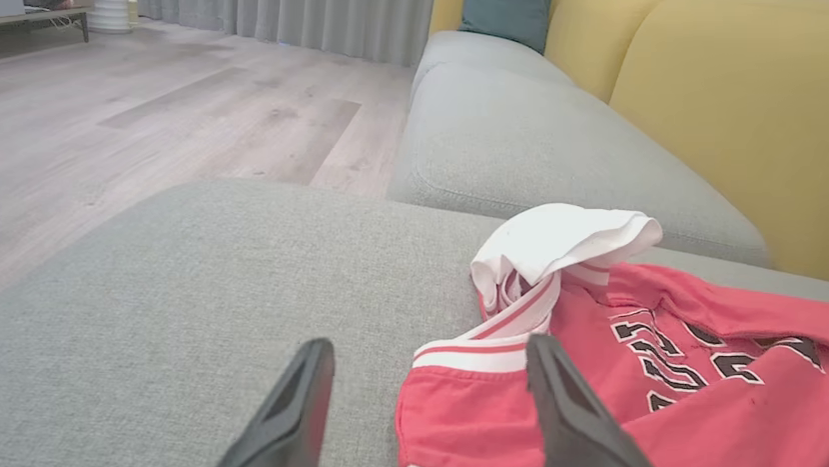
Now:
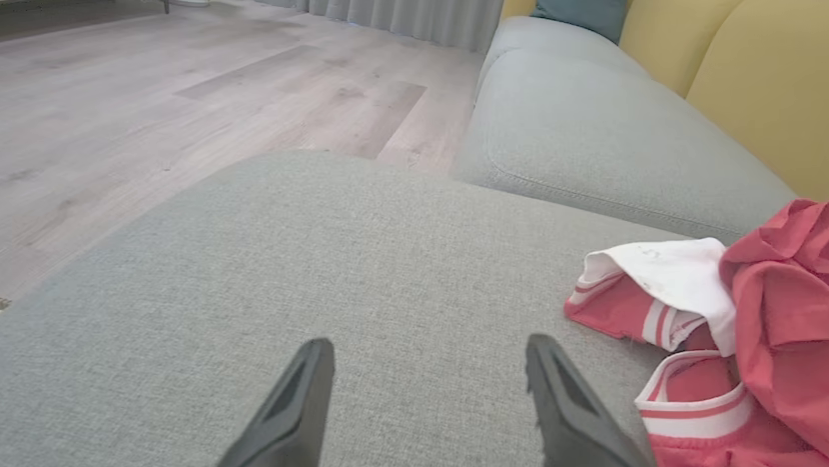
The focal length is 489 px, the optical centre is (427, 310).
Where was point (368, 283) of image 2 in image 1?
[285, 315]
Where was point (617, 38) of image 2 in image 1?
[542, 48]
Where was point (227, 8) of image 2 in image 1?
[150, 33]
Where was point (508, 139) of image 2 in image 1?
[436, 154]
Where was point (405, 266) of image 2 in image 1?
[325, 294]
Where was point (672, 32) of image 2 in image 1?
[592, 40]
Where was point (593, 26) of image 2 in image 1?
[518, 37]
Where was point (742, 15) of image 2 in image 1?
[654, 22]
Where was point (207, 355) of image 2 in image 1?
[109, 409]
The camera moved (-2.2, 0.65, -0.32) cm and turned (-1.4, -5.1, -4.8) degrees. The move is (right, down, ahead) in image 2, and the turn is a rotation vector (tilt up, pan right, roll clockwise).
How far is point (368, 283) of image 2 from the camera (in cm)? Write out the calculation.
In image 1: (285, 315)
Lens distortion: small
With the camera's turn undone = (285, 315) rotated by (1.4, 5.1, 4.8) degrees = (332, 293)
Parallax in x = 332 − 368 = -36 px
Pixels from centre = 332 − 427 = -95 px
Depth = (focal length × move right − pixels from centre × move ahead) ÷ parallax = (489 × (-2.2) − (-95) × (-0.32)) ÷ (-36) = (-1075.8 − 30.4) ÷ (-36) = -1106.2 ÷ (-36) = 30.7 cm
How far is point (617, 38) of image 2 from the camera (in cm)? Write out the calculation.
In image 1: (542, 48)
Lens distortion: small
With the camera's turn undone = (542, 48) rotated by (1.4, 5.1, 4.8) degrees = (614, 38)
Parallax in x = 614 − 617 = -3 px, too small to triangulate
Estimated depth ≈ 237.8 cm
